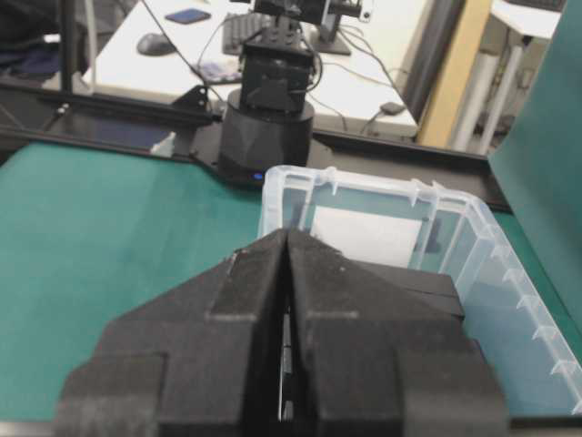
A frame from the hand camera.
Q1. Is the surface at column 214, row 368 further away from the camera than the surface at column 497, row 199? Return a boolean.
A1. False

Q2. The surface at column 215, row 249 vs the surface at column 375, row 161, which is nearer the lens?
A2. surface at column 215, row 249

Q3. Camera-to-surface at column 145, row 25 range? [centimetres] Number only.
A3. 128.4

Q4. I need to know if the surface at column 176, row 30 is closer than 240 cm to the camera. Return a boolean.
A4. True

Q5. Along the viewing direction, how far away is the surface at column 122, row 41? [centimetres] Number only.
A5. 116.1

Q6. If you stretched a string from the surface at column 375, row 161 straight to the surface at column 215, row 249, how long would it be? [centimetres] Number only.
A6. 29.8

